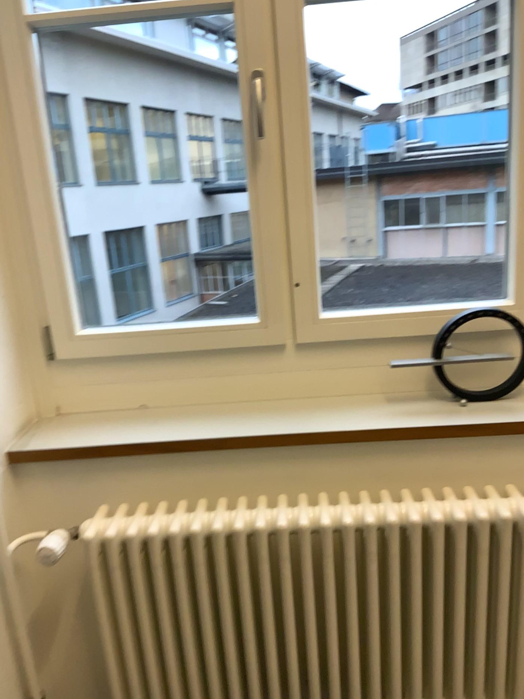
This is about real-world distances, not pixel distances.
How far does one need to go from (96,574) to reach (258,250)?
2.70ft

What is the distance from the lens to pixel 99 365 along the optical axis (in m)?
1.56

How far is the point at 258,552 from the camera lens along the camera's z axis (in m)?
1.28

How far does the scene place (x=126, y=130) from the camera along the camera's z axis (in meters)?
3.86

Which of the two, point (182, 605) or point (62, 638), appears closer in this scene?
point (182, 605)

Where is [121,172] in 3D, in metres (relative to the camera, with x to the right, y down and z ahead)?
(-0.93, -1.17, 3.94)

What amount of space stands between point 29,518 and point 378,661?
2.91ft

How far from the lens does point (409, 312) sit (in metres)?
1.49

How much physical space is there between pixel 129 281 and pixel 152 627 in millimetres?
3071

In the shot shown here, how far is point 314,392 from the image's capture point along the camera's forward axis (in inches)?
60.9

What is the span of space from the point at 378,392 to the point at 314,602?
1.78 feet

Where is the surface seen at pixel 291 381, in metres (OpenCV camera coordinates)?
(0.08, 0.08, 1.55)

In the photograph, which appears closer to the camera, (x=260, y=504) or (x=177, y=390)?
(x=260, y=504)

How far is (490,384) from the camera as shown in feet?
4.97

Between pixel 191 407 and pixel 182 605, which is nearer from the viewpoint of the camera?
pixel 182 605

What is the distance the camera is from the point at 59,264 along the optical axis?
58.2 inches

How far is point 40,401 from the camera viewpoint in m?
1.56

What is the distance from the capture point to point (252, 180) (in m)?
1.40

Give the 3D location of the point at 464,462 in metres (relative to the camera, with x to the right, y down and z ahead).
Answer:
(0.47, 0.26, 1.38)

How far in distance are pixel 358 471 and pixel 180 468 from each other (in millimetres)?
424

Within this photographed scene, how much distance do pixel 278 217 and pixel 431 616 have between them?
98cm
